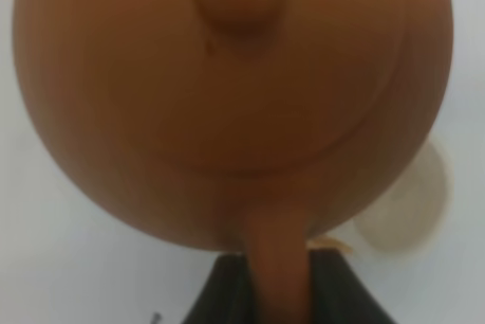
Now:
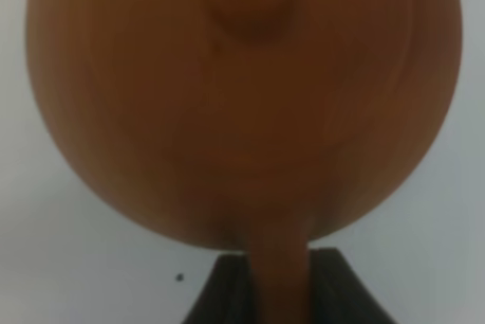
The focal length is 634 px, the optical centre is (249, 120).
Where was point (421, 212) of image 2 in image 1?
out of view
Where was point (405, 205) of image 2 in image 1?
out of view
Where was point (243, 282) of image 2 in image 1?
on the gripper
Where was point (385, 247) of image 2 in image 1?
out of view
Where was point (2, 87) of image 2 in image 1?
out of view
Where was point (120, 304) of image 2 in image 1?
out of view
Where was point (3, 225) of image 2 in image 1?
out of view
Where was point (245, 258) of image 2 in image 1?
on the gripper
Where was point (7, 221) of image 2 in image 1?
out of view
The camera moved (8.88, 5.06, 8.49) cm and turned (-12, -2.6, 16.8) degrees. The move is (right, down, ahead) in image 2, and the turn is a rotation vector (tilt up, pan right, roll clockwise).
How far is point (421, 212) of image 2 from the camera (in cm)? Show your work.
Same point in image 1: out of view, so can't triangulate
Depth: about 28.4 cm
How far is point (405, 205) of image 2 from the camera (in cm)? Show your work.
Same point in image 1: out of view, so can't triangulate
Depth: about 27.9 cm
